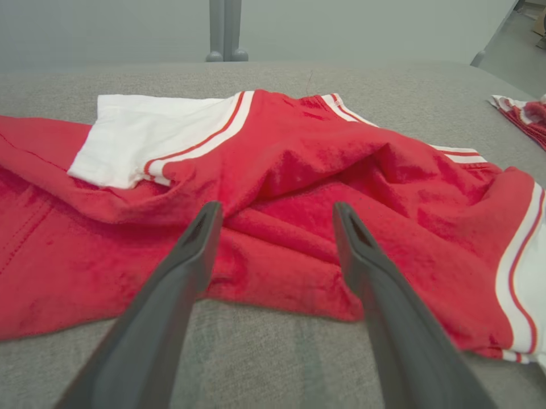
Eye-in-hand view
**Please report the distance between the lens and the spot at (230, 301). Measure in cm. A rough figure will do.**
13 cm

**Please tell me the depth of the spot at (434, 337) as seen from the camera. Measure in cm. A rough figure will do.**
6 cm

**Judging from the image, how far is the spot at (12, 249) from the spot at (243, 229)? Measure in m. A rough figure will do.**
0.11 m

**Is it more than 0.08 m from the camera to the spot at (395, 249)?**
Yes

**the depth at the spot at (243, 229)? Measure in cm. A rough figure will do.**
15 cm

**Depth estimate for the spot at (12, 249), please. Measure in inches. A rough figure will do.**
5 in

